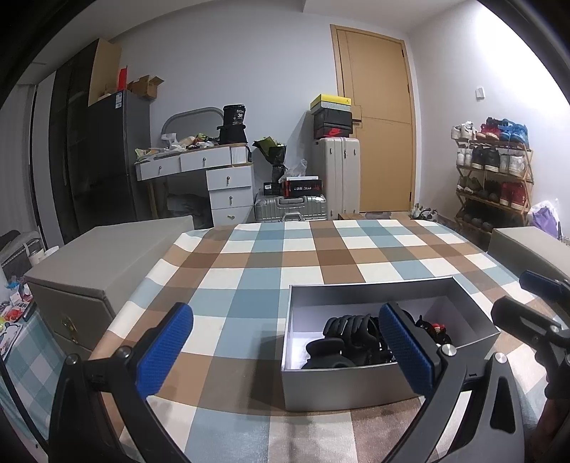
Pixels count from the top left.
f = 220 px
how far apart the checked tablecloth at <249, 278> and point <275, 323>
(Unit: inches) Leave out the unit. 4.4
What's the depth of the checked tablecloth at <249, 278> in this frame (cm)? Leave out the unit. 33.8
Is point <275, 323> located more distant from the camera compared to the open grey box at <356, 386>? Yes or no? Yes.
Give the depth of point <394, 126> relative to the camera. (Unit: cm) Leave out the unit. 187.6
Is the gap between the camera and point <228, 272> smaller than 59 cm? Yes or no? Yes.
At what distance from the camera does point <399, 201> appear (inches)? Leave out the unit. 86.9
